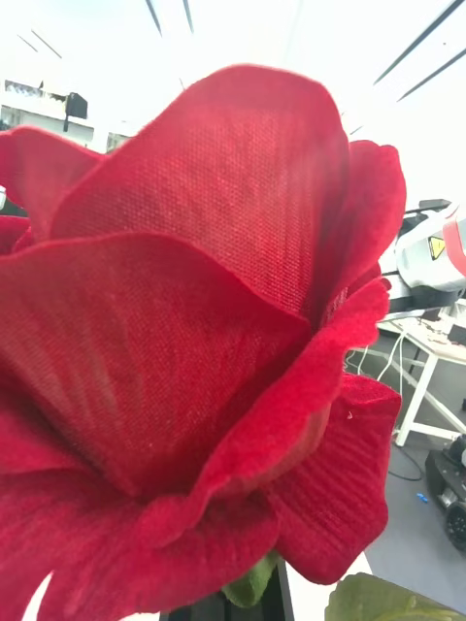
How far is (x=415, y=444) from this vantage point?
263.6cm

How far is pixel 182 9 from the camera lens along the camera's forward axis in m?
3.461

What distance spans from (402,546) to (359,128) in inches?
173.46

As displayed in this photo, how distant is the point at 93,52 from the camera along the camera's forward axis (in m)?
4.715

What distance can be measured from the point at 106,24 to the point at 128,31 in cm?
25.5

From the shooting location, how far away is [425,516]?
1966 millimetres

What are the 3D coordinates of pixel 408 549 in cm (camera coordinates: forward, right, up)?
(173.2, 81.7, -110.2)

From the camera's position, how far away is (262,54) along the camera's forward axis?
3881 mm

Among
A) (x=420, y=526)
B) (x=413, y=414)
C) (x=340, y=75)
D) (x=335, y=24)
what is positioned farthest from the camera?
(x=340, y=75)

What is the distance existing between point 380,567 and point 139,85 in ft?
18.996

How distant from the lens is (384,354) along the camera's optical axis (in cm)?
415.1

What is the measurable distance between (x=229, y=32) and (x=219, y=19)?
15.7 cm

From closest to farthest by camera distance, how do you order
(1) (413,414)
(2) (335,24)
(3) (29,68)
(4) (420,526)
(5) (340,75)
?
(4) (420,526), (1) (413,414), (2) (335,24), (5) (340,75), (3) (29,68)

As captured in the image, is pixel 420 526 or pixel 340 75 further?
pixel 340 75

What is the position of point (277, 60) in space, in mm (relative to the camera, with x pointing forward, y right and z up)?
(3894, 480, 2589)

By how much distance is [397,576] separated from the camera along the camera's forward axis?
1581 mm

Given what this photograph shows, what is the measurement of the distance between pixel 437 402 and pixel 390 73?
118.43 inches

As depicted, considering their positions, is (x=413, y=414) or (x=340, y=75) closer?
(x=413, y=414)

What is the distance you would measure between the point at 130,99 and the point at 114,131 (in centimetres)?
48.3

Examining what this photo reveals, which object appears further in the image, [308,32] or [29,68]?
[29,68]

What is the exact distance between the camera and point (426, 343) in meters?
2.545

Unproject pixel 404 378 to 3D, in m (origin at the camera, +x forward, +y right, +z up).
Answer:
(3.512, 1.608, -0.633)

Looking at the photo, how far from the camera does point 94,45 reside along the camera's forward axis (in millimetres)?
4529
